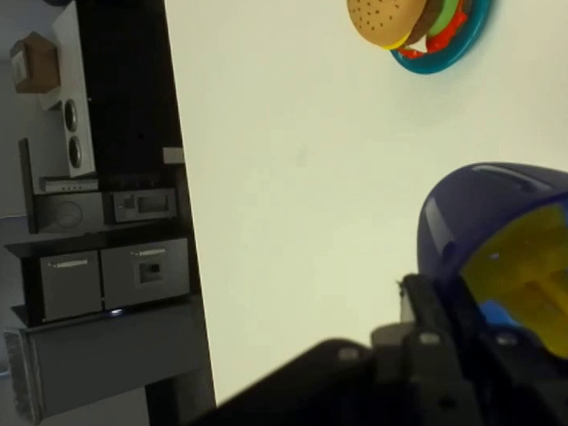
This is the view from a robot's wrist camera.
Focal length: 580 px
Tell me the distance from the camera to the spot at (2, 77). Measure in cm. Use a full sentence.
From the viewpoint of this photo, the spot at (2, 77) is 247.8 centimeters away.
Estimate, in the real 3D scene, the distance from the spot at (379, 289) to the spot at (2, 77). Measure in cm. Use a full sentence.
Between the spot at (379, 289) and the spot at (2, 77), the distance is 241.6 centimeters.
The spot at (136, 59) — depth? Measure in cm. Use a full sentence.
The camera depth at the spot at (136, 59) is 215.7 centimeters.
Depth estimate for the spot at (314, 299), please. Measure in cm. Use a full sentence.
The spot at (314, 299) is at a depth of 56.0 centimeters.
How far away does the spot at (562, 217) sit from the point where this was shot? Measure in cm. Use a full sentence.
The spot at (562, 217) is at a depth of 18.7 centimeters.
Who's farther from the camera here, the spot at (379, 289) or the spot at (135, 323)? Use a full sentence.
Of the spot at (379, 289) and the spot at (135, 323), the more remote from the camera is the spot at (135, 323).
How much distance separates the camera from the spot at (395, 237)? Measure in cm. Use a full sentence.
The camera is separated from the spot at (395, 237) by 45.9 centimeters.
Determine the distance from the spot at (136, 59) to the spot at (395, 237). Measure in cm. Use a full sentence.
The segment joining the spot at (136, 59) and the spot at (395, 237) has a length of 189.3 centimeters.
